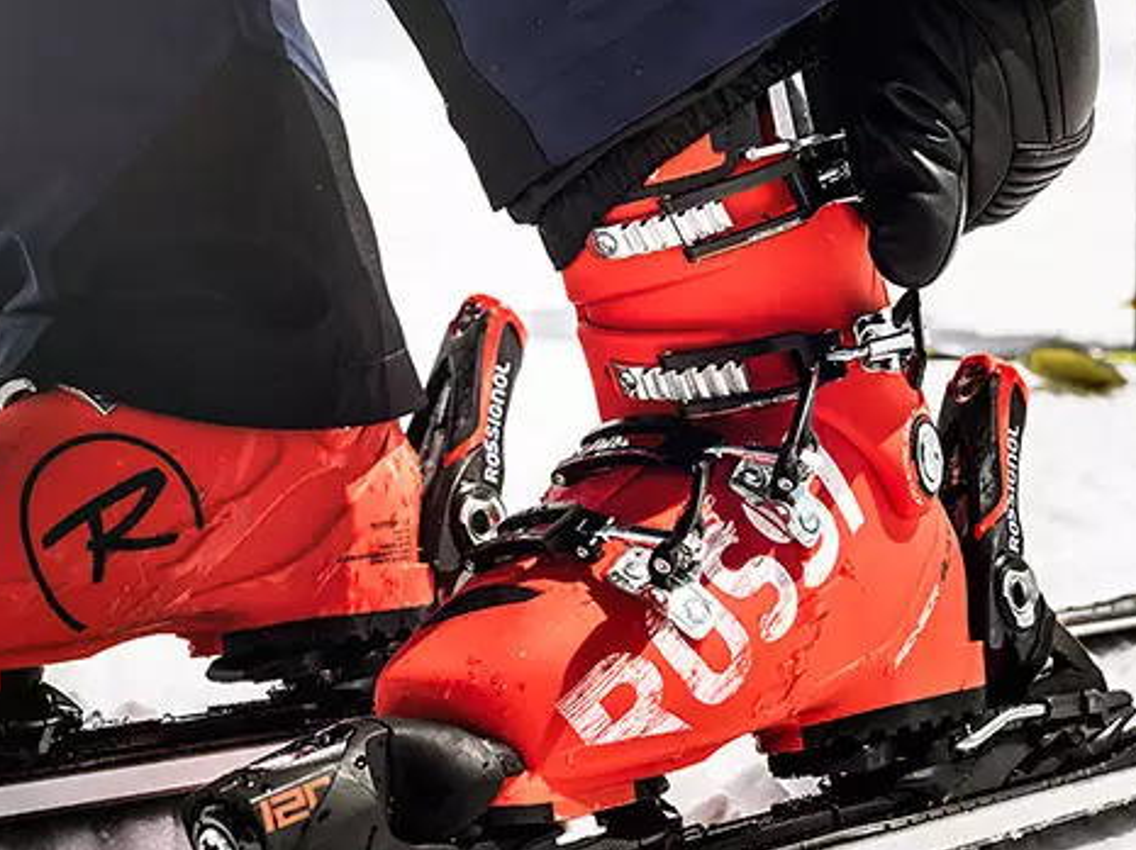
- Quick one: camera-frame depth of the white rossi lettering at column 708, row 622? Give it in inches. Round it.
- I'd say 42in.
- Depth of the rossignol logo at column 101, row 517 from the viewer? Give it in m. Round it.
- 1.23m, roughly.
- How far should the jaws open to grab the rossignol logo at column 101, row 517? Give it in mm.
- That'd be about 83mm.
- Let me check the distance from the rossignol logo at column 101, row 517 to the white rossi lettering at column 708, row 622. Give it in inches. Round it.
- roughly 12in
